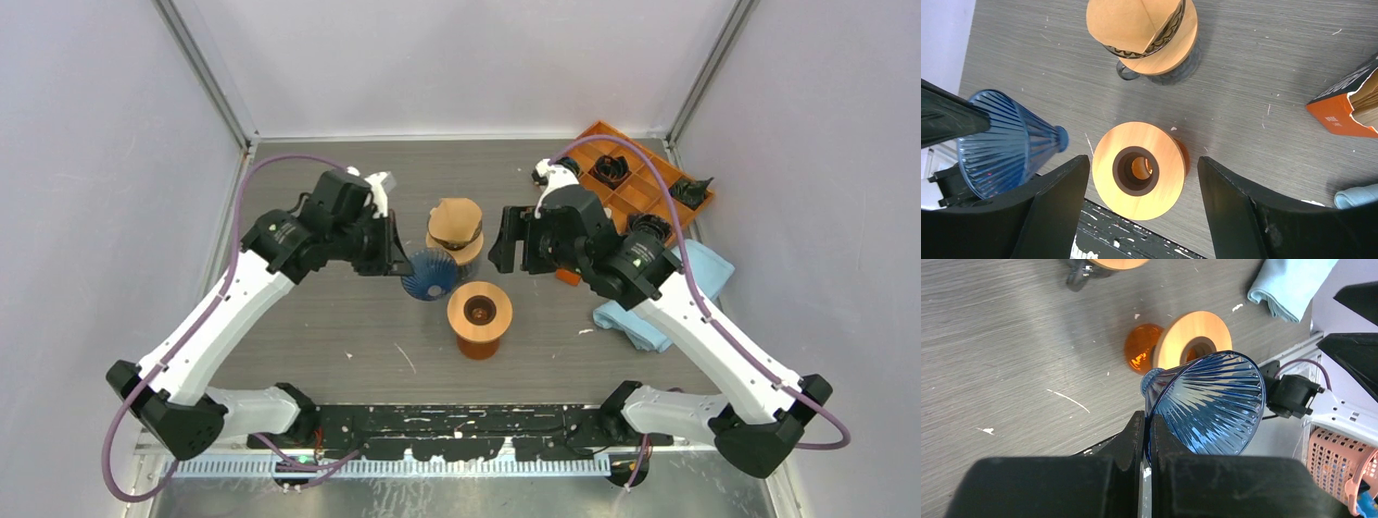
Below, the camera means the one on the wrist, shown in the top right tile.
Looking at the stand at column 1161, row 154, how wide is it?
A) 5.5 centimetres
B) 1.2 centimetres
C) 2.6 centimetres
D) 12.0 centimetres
D
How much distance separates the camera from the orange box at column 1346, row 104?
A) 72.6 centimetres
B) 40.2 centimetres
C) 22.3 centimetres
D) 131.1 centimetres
C
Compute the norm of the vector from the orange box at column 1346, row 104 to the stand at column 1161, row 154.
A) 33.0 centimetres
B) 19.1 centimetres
B
